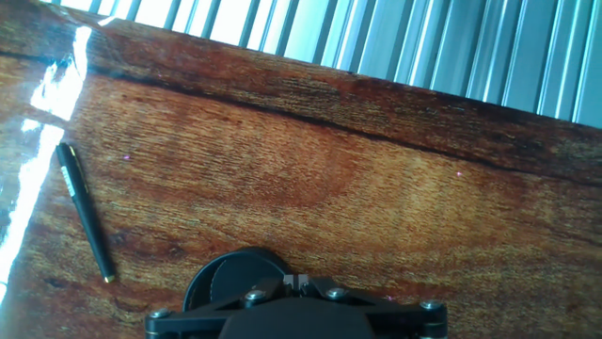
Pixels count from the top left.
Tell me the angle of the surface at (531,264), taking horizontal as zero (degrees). 0 deg
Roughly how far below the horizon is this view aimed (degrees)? 83 deg
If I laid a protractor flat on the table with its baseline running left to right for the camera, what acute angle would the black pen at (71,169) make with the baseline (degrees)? 69 deg
